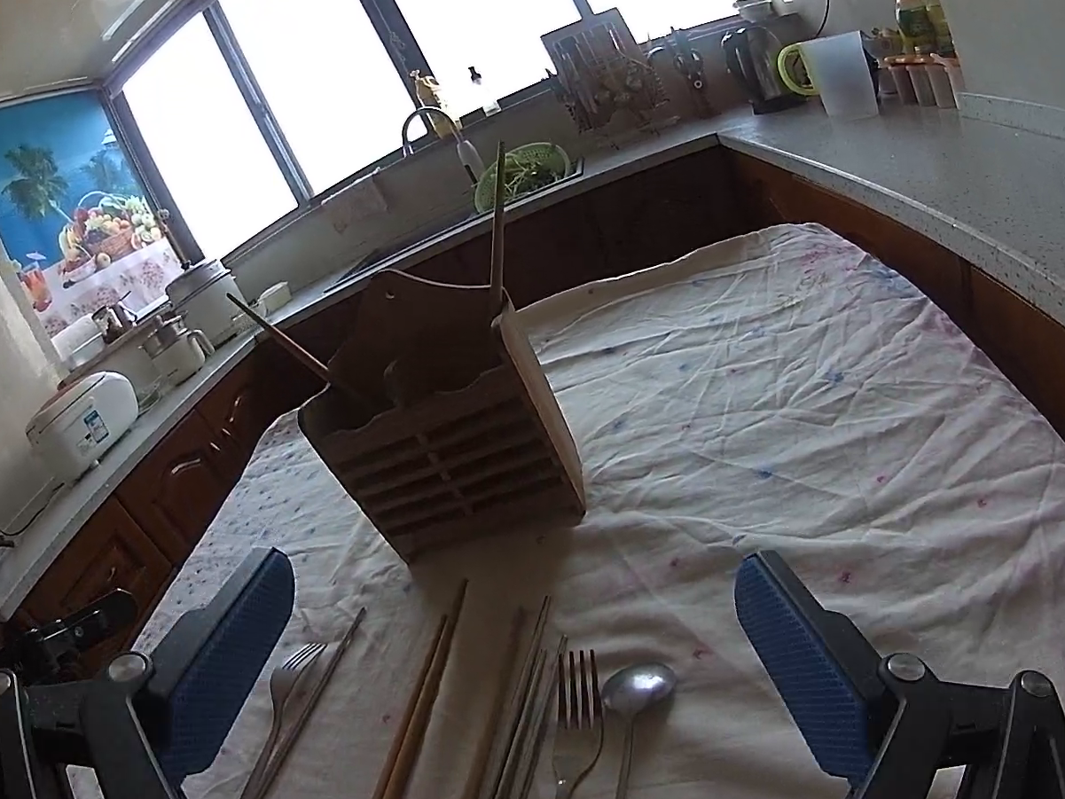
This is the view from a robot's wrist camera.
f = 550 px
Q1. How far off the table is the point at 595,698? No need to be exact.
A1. About 0 in

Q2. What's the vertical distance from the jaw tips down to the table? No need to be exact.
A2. About 6 in

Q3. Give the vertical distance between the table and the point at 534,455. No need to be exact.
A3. About 2 in

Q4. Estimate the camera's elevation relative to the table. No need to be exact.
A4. About 9 in

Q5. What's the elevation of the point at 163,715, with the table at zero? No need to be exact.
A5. About 7 in

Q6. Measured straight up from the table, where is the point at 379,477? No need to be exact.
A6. About 3 in

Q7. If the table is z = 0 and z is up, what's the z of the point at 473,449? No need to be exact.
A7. About 3 in

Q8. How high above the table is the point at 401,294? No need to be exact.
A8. About 6 in

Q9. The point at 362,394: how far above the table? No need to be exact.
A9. About 4 in

